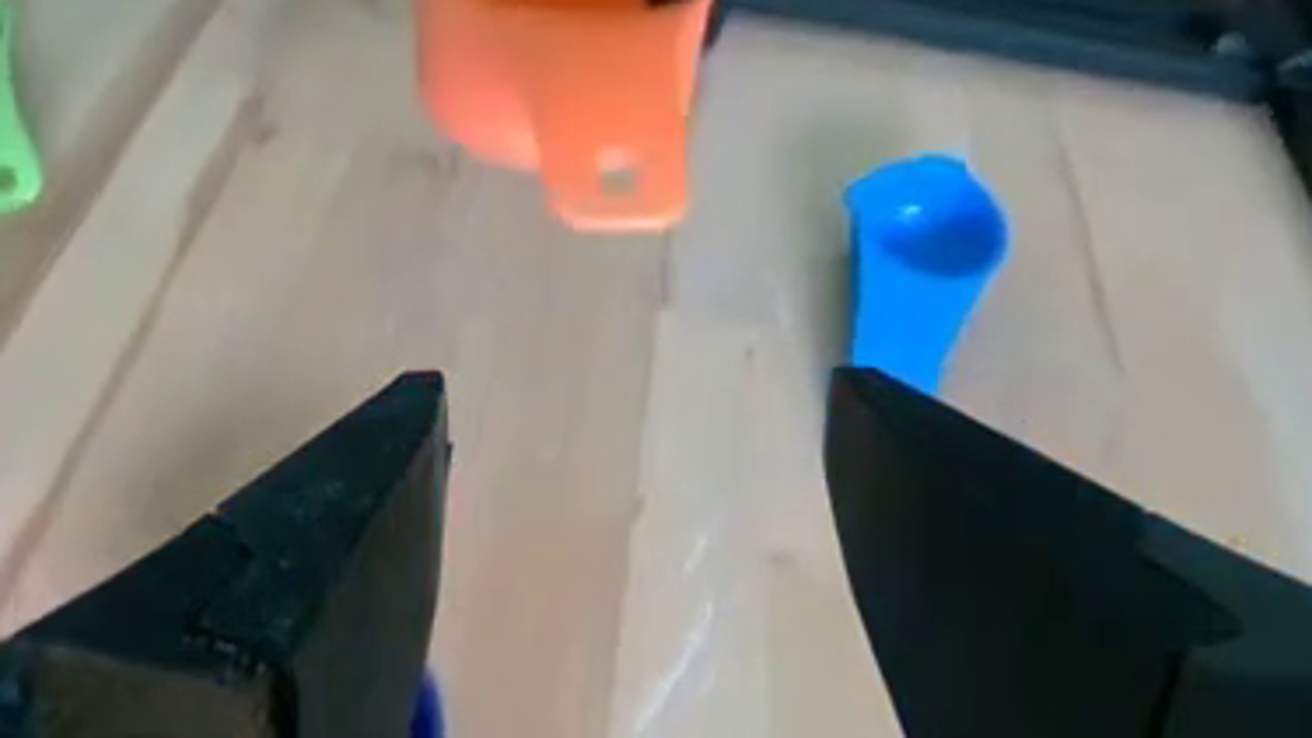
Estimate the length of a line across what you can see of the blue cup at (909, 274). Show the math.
Physical size ≈ 5.5 cm
Opposite edges: (855, 277), (995, 271)
Apparent size = sqrt((995 - 855)^2 + (277 - 271)^2) = 140 px
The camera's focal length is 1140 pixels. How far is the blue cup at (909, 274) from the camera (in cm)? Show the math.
Distance from the camera = focal length * physical size / apparent size = 1140 * 5.5 / 140 = 44.8 cm
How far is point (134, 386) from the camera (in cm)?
40.8
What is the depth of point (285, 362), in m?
0.42
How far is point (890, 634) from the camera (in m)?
0.09
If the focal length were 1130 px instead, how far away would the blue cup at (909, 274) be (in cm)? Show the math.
Distance from the camera = focal length * physical size / apparent size = 1130 * 5.5 / 140 = 44.4 cm
